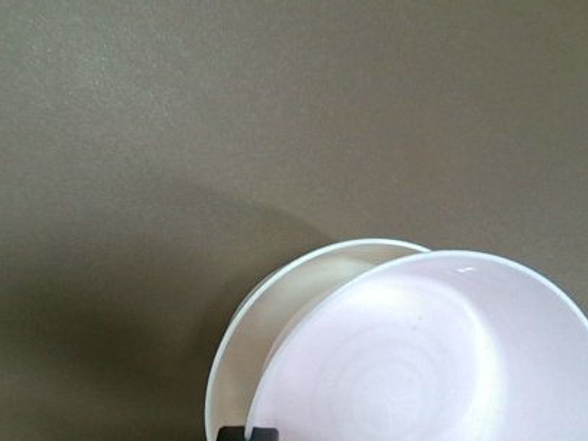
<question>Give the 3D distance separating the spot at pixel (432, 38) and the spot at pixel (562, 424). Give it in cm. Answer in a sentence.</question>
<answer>The segment joining the spot at pixel (432, 38) and the spot at pixel (562, 424) has a length of 16.1 cm.</answer>
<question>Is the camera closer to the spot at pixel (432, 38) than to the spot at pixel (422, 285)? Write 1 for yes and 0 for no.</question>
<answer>0</answer>
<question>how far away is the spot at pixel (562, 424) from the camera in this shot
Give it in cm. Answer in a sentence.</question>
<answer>The estimated depth of the spot at pixel (562, 424) from the camera is 18.4 cm.</answer>
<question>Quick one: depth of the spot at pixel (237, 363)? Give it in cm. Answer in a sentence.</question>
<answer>The spot at pixel (237, 363) is at a depth of 22.0 cm.</answer>
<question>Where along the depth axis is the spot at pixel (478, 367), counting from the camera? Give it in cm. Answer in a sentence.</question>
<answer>The depth of the spot at pixel (478, 367) is 20.8 cm.</answer>
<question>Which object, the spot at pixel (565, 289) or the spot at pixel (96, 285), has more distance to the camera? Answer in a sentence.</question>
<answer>Of the spot at pixel (565, 289) and the spot at pixel (96, 285), the one sitting further away is the spot at pixel (565, 289).</answer>
